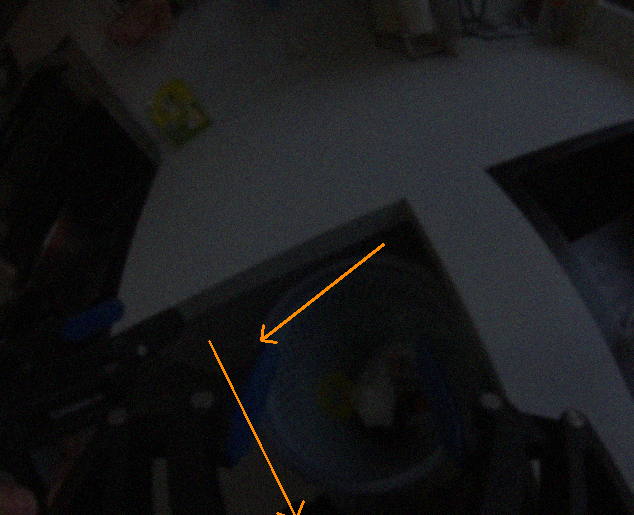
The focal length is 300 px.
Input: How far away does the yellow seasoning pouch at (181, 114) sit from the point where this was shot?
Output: 26.9 inches
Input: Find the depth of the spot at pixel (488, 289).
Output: 8.2 inches
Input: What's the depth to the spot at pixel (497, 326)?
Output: 7.5 inches
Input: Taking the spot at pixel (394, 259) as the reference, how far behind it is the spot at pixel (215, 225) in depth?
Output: 3.4 inches
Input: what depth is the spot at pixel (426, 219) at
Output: 10.6 inches
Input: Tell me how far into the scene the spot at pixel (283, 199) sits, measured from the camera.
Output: 14.9 inches
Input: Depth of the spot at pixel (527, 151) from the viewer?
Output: 10.3 inches
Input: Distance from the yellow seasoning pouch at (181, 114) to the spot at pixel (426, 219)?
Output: 28.3 inches
